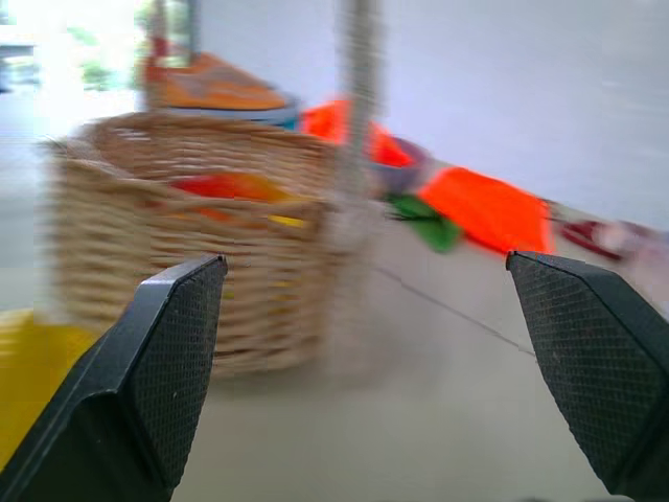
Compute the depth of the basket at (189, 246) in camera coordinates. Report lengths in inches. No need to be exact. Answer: Maybe 7 inches.
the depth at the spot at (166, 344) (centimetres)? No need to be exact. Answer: Somewhere near 7 centimetres.
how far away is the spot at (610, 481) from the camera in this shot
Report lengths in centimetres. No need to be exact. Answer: The depth is 7 centimetres.
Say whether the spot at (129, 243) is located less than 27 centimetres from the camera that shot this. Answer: yes
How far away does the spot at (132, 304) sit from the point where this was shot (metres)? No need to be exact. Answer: Close to 0.07 metres.
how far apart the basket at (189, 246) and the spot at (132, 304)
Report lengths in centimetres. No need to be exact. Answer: Straight line: 12 centimetres.
